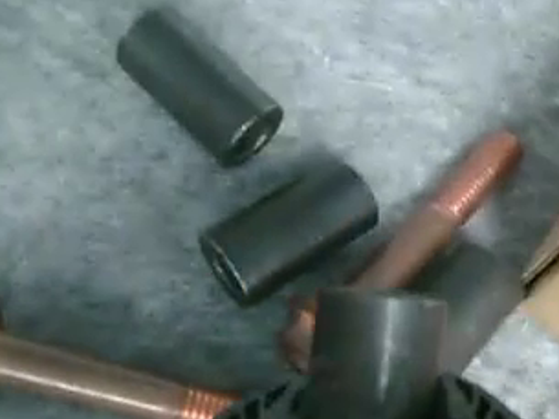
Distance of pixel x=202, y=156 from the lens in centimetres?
19.5
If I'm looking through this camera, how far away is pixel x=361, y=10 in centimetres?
21.5
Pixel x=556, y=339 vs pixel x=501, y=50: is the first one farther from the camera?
No
